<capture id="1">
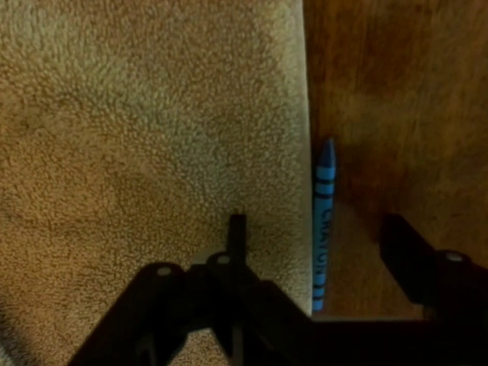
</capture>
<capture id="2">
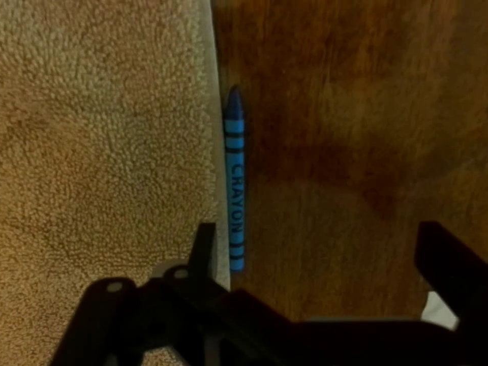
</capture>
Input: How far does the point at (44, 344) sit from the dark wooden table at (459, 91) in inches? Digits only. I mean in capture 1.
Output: 9.1
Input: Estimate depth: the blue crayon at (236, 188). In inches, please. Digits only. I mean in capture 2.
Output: 6.6
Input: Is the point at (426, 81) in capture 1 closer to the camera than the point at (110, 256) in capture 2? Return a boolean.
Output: True
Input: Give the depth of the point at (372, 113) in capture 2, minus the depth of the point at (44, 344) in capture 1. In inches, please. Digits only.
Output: -1.6
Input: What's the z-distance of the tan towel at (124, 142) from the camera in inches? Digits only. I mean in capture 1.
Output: 6.2
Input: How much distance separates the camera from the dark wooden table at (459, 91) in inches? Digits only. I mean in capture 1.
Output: 5.7
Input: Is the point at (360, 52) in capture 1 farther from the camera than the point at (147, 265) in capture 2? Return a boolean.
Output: False
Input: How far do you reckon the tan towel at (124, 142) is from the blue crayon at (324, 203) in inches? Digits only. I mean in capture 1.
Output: 3.5
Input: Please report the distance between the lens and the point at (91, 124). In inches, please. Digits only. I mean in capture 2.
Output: 6.2
